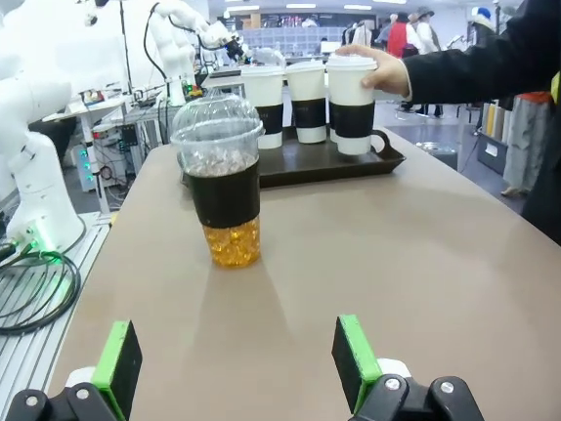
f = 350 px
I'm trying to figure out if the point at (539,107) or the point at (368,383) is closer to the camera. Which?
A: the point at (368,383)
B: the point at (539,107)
A: the point at (368,383)
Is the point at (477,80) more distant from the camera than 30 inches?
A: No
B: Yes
A: No
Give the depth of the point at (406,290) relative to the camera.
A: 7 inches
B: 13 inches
B: 13 inches
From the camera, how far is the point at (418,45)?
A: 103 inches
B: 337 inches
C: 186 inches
C: 186 inches
